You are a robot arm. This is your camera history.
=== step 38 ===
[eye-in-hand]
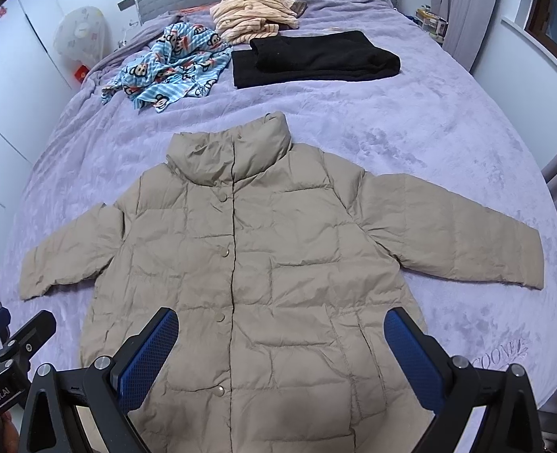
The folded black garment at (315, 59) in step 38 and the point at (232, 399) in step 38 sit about 31.0 in from each other.
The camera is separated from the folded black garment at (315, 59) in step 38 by 22.9 in.
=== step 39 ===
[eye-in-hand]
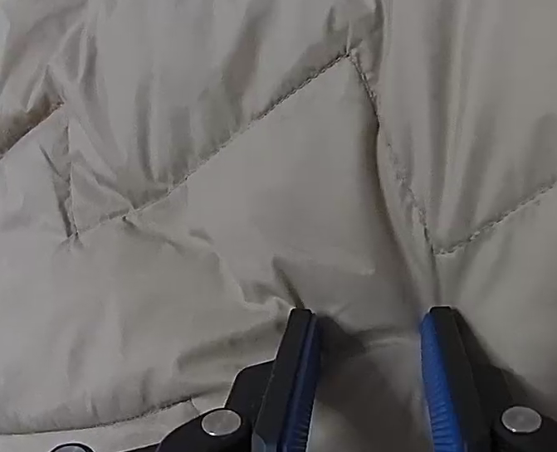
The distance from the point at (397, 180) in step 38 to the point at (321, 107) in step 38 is 10.0 in.
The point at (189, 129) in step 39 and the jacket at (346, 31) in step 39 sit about 2.1 in from each other.
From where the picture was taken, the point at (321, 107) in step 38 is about 19.9 in away.
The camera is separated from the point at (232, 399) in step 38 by 9.7 in.
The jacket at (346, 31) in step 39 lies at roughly 4.7 in from the camera.
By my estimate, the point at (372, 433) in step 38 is 8.0 in from the camera.
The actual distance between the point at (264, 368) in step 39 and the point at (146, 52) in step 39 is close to 4.2 in.
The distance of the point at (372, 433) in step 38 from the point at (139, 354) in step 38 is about 11.7 in.
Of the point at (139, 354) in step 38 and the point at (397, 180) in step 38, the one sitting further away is the point at (397, 180) in step 38.
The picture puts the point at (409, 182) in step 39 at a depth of 4.3 in.
